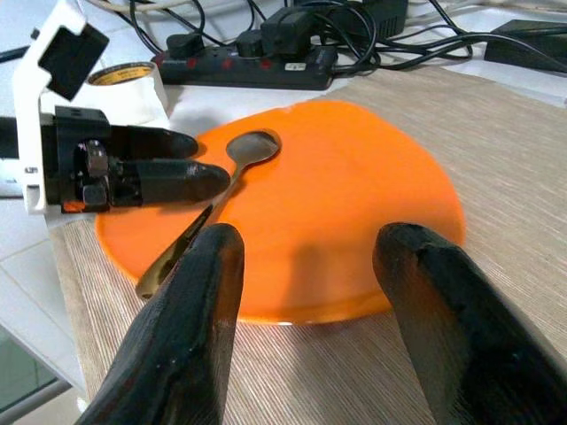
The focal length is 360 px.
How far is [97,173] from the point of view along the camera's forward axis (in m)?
0.187

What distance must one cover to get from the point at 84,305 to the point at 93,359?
0.039 meters

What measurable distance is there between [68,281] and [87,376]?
7.3cm

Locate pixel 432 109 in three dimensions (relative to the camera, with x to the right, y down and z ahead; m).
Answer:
(0.138, -0.091, 0.328)

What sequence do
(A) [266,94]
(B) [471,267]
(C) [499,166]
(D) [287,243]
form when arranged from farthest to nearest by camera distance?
(A) [266,94] → (C) [499,166] → (D) [287,243] → (B) [471,267]

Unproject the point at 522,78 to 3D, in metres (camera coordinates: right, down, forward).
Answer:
(0.245, -0.133, 0.363)

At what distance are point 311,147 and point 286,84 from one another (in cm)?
15.7

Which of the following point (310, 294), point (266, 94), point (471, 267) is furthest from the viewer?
point (266, 94)

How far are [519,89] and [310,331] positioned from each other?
0.327 m

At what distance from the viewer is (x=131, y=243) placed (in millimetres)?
223

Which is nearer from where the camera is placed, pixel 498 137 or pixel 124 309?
pixel 124 309

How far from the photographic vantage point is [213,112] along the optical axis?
1.281ft

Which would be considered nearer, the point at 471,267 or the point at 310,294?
the point at 471,267

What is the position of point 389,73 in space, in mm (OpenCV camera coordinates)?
(122, -156, 409)

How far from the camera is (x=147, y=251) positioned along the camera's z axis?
21.8cm

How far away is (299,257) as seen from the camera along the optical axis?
0.199 meters

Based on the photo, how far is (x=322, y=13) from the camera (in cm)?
41.4

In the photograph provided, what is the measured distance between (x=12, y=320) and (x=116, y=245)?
65.0 cm

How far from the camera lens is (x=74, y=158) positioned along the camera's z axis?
7.49 inches

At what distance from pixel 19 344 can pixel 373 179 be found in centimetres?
82.9

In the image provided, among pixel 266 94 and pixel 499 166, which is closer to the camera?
pixel 499 166

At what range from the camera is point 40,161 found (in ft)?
0.593

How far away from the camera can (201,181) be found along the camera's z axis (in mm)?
221
